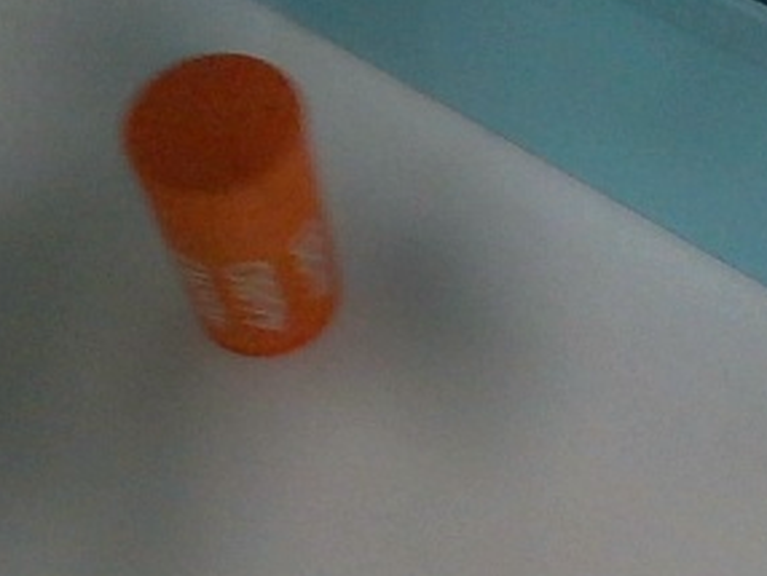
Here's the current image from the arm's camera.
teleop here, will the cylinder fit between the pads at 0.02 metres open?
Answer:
Nope
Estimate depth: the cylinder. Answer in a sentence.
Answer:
The camera's distance to the cylinder comes out to 0.257 metres.
